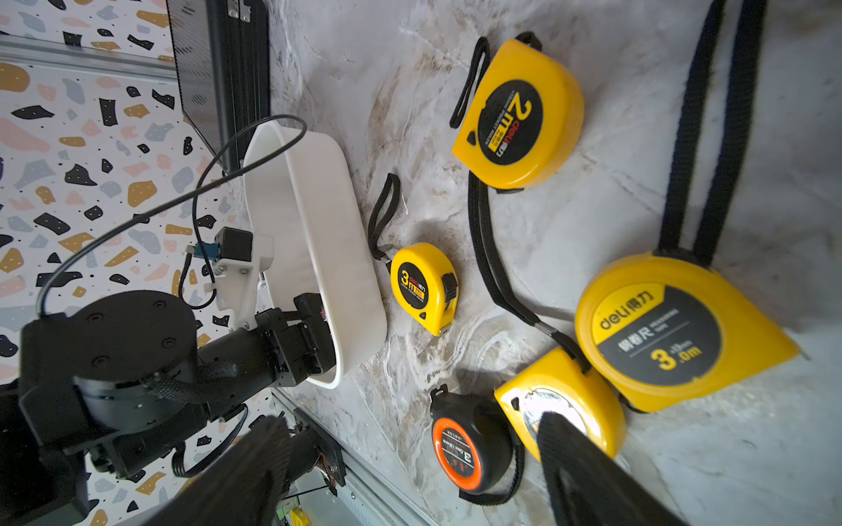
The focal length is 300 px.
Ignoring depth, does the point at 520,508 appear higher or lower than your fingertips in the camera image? In the camera image, the point at 520,508 appears lower than the fingertips.
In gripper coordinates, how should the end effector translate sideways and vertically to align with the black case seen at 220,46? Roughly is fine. Move the gripper 23 cm left and 14 cm up.
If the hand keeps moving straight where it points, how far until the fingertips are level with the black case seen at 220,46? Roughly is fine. Approx. 35 cm.
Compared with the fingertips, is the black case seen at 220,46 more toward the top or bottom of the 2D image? The black case seen at 220,46 is closer to the top edge than the fingertips.
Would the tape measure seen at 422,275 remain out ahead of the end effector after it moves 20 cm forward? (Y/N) N
